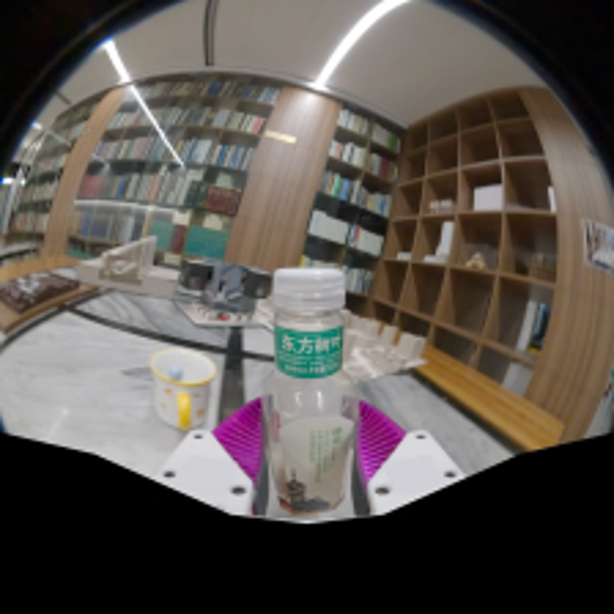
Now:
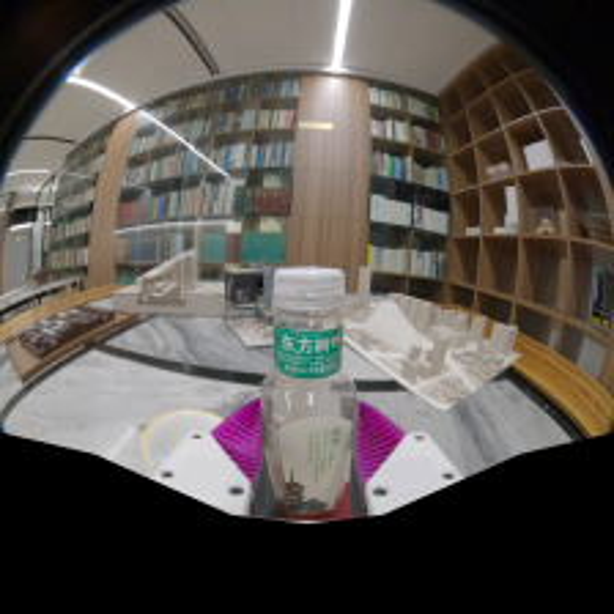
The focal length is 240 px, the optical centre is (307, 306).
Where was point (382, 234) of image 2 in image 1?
[317, 247]
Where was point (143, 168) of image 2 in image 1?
[115, 144]
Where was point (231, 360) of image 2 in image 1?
[184, 333]
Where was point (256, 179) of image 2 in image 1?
[212, 177]
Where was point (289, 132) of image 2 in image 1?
[253, 139]
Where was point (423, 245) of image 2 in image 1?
[354, 262]
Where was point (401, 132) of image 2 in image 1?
[357, 157]
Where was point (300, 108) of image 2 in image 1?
[271, 117]
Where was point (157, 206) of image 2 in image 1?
[118, 185]
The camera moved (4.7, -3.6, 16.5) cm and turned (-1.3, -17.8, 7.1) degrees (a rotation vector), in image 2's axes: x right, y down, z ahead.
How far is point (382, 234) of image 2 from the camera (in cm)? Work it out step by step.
Match in image 1: (317, 247)
Lens distortion: small
Without the rotation = (317, 247) rotated by (1.3, 17.8, -7.1) degrees = (387, 232)
Shift in x = 387 - 382 = 5 px, too small to triangulate
Estimated depth ~ 242.3 cm
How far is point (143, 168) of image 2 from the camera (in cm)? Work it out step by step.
Match in image 1: (115, 144)
Lens distortion: too large to triangulate
Estimated depth ~ 204.1 cm
